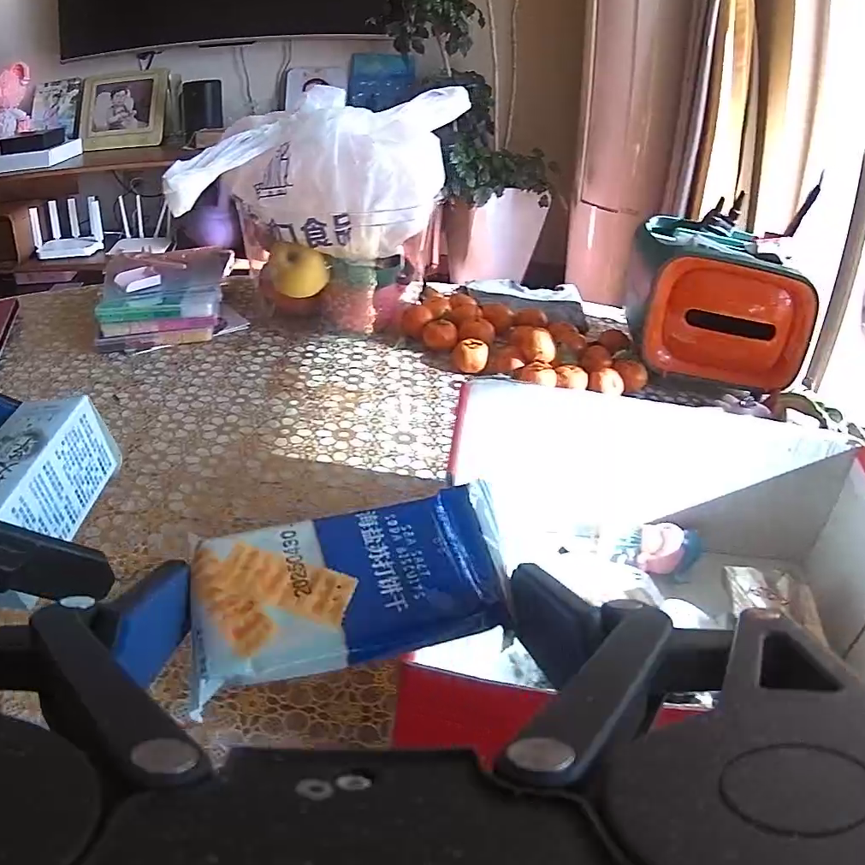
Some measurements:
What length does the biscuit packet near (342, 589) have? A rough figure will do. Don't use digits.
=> Three inches
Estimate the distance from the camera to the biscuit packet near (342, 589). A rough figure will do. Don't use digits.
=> Five inches
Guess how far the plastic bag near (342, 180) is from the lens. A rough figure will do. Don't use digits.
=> Twenty-two inches
